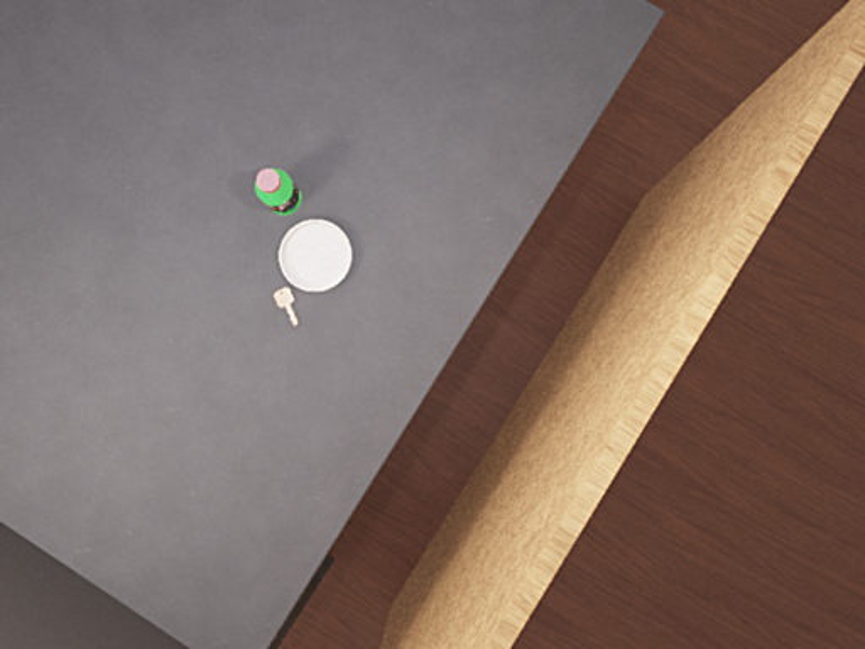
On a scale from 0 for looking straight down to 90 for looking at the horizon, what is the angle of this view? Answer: 4°
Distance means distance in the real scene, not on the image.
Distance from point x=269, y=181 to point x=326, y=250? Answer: 0.14 m
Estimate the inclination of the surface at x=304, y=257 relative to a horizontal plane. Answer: 0°
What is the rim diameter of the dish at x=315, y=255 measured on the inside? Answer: 0.10 m
